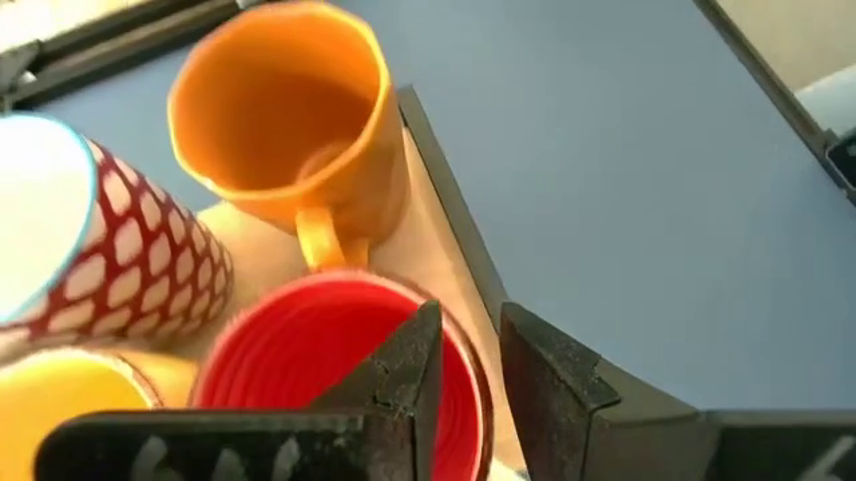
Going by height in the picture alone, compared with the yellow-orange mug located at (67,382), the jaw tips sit higher.
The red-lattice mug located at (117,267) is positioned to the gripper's left.
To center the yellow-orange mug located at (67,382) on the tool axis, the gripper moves 126 mm left and 33 mm down.
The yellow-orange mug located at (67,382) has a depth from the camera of 136 mm.
